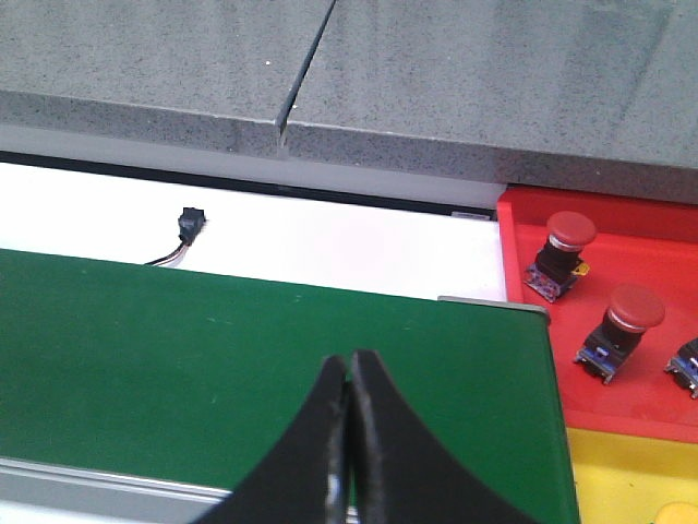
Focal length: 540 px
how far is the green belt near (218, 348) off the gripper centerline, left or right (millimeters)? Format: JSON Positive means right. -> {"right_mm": -87}
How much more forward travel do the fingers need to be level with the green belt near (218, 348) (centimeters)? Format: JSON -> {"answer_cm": 21}
